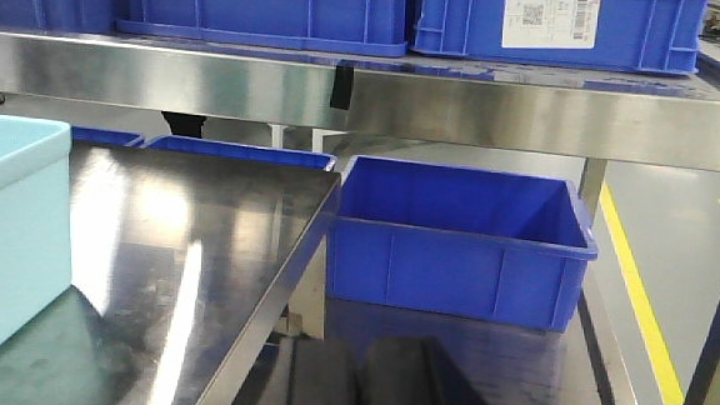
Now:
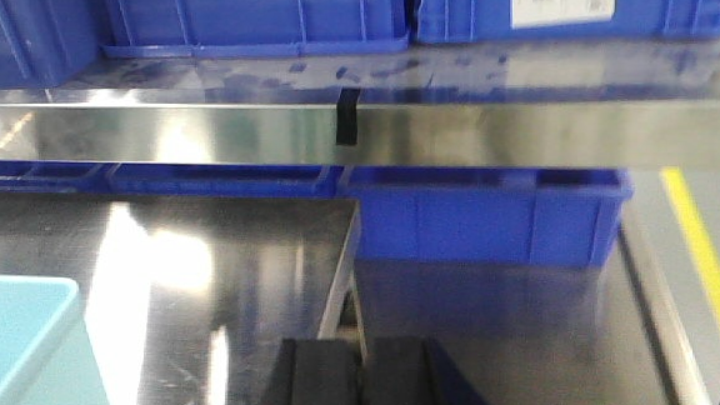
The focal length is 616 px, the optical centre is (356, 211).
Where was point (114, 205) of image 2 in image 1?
[100, 149]
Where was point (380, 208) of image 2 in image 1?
[354, 242]
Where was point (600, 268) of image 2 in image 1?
[560, 333]
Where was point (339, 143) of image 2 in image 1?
[332, 105]
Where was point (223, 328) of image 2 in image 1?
[194, 239]
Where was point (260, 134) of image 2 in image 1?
[254, 89]
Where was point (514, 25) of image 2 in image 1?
[503, 45]
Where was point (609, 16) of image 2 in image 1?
[589, 47]
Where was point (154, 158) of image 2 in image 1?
[149, 103]
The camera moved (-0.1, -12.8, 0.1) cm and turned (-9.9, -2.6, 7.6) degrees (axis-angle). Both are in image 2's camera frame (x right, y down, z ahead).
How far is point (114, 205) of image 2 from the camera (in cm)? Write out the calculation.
Same point in image 1: (100, 149)
Lens distortion: small
Corrected for the turn = (100, 149) rotated by (9.9, 2.6, -7.6) degrees = (113, 74)
Disparity in y = 74 - 205 = -131 px
Pixels from centre = 74 - 211 = -137 px
Depth = (focal length · move down - pixels from centre · move ahead) / disparity = (616 · (-12.8) - (-137) · 0.1) / (-131) = (-7884.8 - (-13.7)) / (-131) = -7871.1 / (-131) = 60.1 cm
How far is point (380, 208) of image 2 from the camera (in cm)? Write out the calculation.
Same point in image 1: (354, 242)
Lens distortion: small
Corrected for the turn = (354, 242) rotated by (9.9, 2.6, -7.6) degrees = (379, 134)
Disparity in y = 134 - 208 = -74 px
Pixels from centre = 134 - 211 = -77 px
Depth = (focal length · move down - pixels from centre · move ahead) / disparity = (616 · (-12.8) - (-77) · 0.1) / (-74) = (-7884.8 - (-7.7)) / (-74) = -7877.1 / (-74) = 106.4 cm
